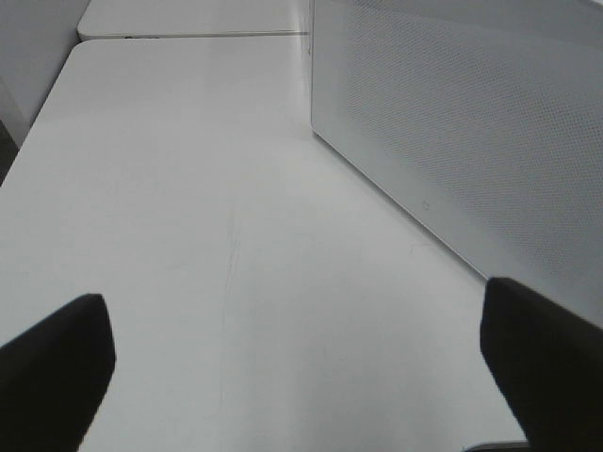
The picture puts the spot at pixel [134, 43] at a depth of 673 millimeters.
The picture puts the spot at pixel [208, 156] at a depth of 517 millimeters.
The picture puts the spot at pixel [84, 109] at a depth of 578 millimeters.
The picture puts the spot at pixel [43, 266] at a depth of 429 millimeters.
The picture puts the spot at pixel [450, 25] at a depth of 311 millimeters.
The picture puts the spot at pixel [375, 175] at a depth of 472 millimeters.
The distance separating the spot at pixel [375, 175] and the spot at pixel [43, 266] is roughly 325 millimeters.
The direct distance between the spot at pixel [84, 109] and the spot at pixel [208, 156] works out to 186 millimeters.
